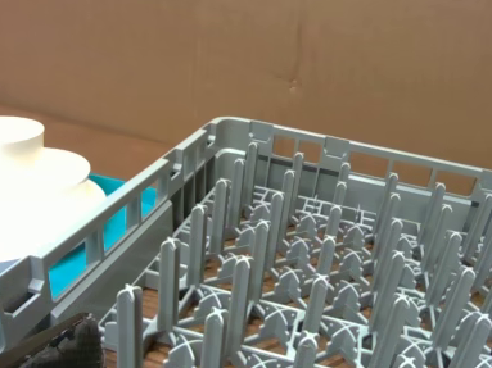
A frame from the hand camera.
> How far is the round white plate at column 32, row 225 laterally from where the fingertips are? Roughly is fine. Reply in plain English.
For the round white plate at column 32, row 225: 238 mm left.
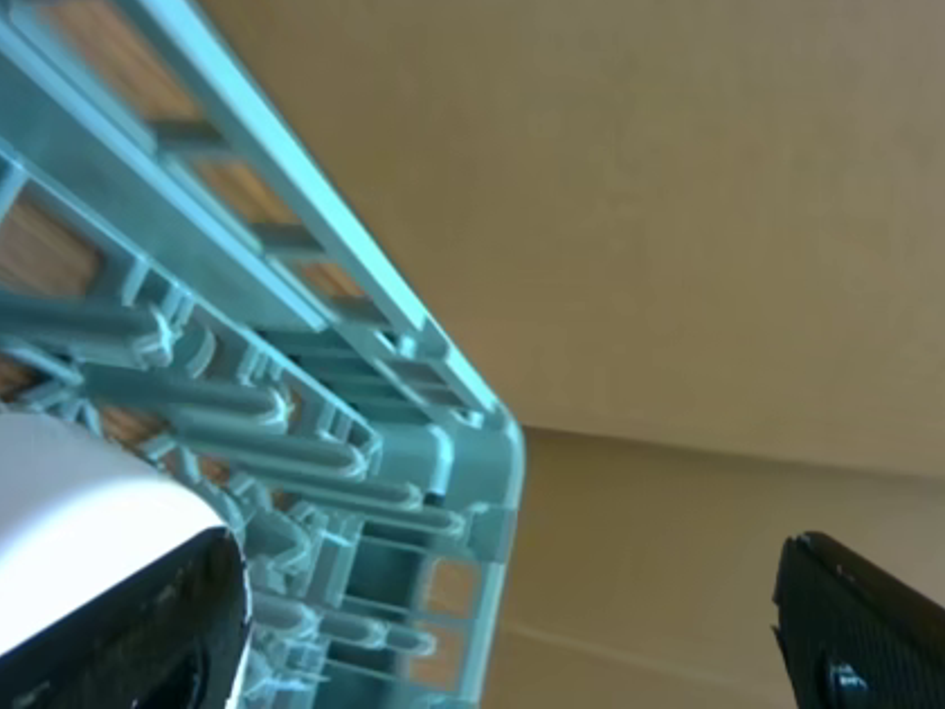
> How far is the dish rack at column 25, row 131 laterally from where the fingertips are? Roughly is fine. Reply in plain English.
For the dish rack: 124 mm left.
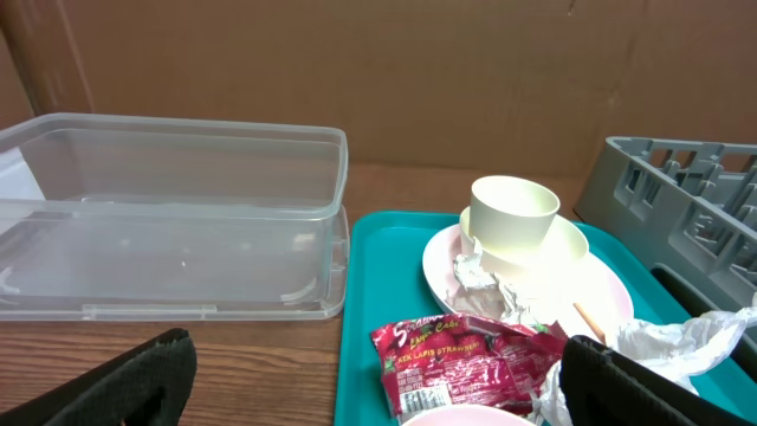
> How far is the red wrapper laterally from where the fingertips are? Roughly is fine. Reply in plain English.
For the red wrapper: 57 mm right.
